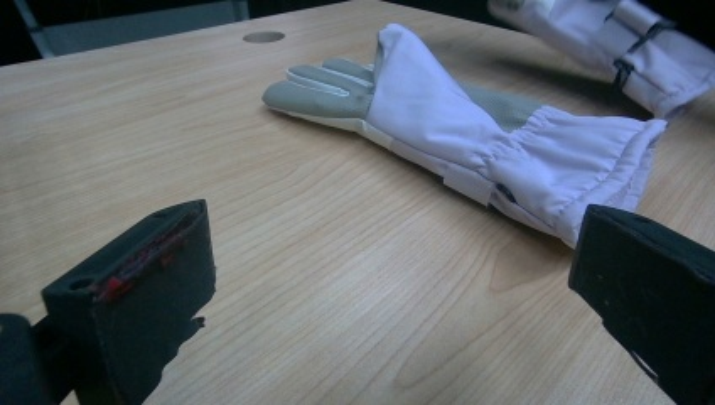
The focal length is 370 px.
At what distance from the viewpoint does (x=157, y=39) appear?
0.429 meters

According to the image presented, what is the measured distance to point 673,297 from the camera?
0.063 meters

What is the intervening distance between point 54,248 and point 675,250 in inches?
8.90

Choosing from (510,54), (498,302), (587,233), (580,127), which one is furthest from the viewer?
(510,54)

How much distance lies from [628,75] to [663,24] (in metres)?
0.038

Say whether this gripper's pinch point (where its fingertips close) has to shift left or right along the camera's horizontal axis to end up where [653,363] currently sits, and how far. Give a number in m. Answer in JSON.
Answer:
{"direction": "right", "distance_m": 0.045}

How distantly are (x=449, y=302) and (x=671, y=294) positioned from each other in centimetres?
9.1

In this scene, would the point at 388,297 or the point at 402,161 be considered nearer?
the point at 388,297

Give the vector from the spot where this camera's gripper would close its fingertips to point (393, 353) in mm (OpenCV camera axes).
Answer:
(3, 48, 19)

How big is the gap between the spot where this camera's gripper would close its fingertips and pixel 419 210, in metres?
0.086

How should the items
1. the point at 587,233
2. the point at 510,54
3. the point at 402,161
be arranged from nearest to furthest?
the point at 587,233
the point at 402,161
the point at 510,54

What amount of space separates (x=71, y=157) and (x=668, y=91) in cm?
40.8

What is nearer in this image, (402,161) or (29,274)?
(29,274)

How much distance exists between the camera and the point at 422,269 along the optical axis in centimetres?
16.3

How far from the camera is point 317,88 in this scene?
26.0 cm

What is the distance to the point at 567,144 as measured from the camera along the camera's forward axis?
7.02 inches

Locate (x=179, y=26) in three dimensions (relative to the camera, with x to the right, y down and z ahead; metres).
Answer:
(-0.706, -0.704, 1.452)

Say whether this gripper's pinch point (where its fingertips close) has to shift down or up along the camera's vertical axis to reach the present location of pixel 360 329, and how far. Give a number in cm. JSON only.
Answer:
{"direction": "down", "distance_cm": 4.2}

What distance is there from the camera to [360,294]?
153 mm

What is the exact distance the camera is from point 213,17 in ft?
5.025

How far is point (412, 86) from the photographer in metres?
0.219

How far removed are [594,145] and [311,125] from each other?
178mm

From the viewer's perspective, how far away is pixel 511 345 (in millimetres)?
135

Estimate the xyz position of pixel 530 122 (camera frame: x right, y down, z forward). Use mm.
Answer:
(96, -44, 201)

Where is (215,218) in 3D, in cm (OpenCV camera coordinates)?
(-7.3, 0.9, 18.9)

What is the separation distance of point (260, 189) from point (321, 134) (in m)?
0.072

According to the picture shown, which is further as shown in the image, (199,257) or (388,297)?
(388,297)
